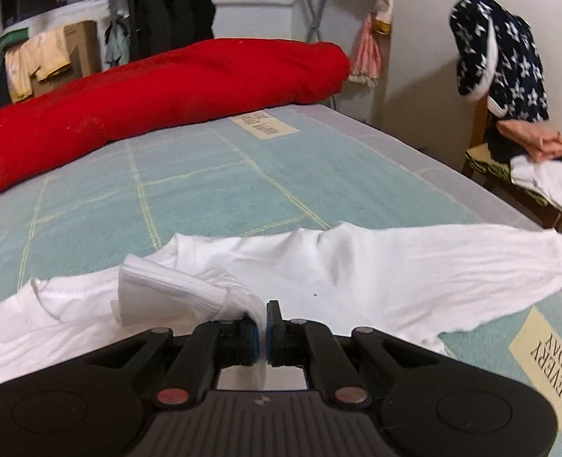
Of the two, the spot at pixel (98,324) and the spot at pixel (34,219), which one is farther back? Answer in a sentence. Between the spot at pixel (98,324) and the spot at pixel (34,219), the greater distance from the camera belongs to the spot at pixel (34,219).
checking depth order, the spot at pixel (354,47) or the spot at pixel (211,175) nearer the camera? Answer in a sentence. Of the spot at pixel (211,175) and the spot at pixel (354,47), the one nearer the lens is the spot at pixel (211,175).
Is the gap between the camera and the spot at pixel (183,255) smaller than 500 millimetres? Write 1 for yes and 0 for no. 1
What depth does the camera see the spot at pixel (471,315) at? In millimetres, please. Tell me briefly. The spot at pixel (471,315) sits 201 millimetres from the camera.
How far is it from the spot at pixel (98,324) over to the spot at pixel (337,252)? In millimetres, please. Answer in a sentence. A string stretched from the spot at pixel (98,324) to the spot at pixel (337,252) would measure 193 millimetres.
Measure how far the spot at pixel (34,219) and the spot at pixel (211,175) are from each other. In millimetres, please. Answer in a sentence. The spot at pixel (34,219) and the spot at pixel (211,175) are 250 millimetres apart.
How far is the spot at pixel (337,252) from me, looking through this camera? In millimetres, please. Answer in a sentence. From the lens, the spot at pixel (337,252) is about 244 millimetres away.
